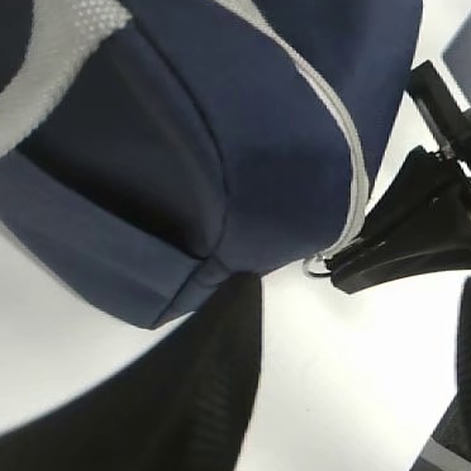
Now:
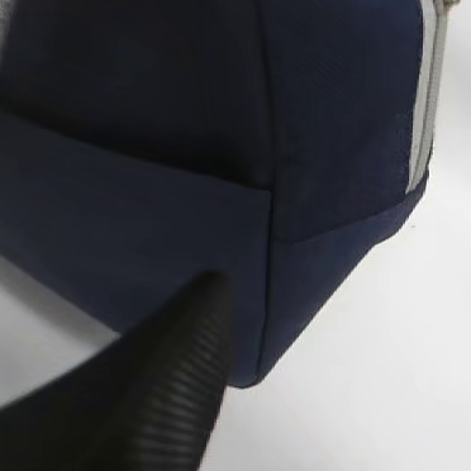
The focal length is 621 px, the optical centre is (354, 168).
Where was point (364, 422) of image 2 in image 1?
[317, 324]
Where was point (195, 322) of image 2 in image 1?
on the gripper
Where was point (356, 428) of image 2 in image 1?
[310, 329]
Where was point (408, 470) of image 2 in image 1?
[354, 367]
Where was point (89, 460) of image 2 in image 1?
on the gripper
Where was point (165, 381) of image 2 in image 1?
on the gripper
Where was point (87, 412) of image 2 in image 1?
on the gripper
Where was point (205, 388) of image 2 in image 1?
on the gripper
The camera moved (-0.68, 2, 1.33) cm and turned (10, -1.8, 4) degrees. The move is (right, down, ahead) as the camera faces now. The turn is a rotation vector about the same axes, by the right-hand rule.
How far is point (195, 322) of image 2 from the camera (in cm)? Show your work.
Same point in image 1: it moves with the camera, so can't triangulate
Estimated depth ~ 9.4 cm
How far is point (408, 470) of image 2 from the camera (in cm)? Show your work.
Same point in image 1: (354, 367)
Lens distortion: small
Corrected for the turn = (354, 367) rotated by (-10, 1.8, -4) degrees = (393, 494)
Parallax in y = 494 - 470 = 24 px
Pixels from centre = 494 - 168 = 326 px
Depth = (focal length * move down - pixels from centre * move ahead) / parallax = (621 * 2 - 326 * 1.33) / 24 = (1242 - 433.58) / 24 = 808.42 / 24 = 33.7 cm
